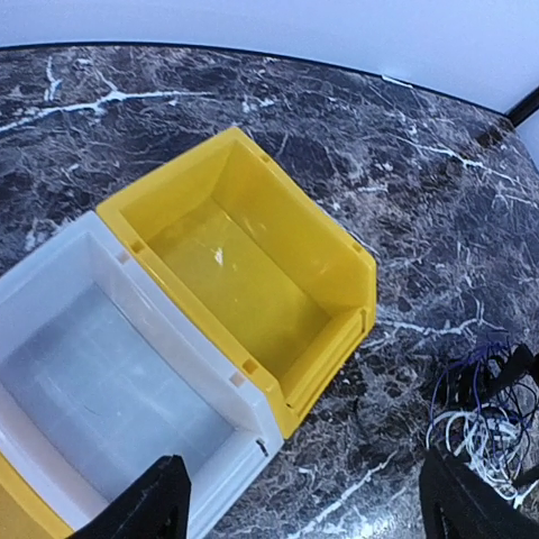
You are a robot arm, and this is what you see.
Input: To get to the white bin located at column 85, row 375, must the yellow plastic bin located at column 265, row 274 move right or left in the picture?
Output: left
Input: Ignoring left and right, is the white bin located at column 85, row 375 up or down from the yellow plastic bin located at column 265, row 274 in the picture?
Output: down
